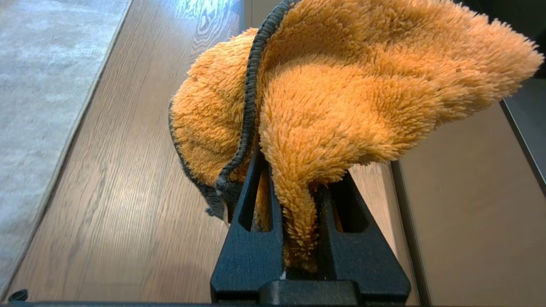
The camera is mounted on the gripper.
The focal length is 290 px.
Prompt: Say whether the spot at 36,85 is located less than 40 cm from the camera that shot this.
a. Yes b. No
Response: b.

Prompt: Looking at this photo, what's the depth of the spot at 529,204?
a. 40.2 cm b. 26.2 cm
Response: a.

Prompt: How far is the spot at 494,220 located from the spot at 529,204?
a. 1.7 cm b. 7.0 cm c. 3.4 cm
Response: b.

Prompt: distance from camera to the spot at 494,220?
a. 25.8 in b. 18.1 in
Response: b.

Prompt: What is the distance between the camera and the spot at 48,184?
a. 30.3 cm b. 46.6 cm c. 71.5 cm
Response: c.

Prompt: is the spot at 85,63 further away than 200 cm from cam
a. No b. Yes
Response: a.

